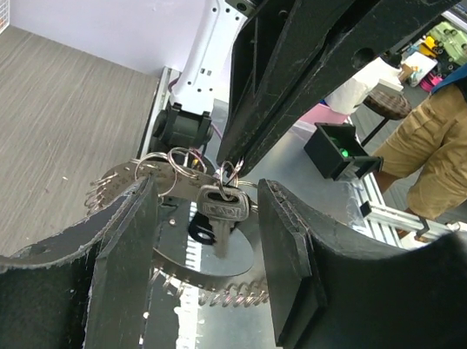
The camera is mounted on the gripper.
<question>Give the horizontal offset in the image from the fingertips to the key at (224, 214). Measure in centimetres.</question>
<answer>right: 0.7 centimeters</answer>
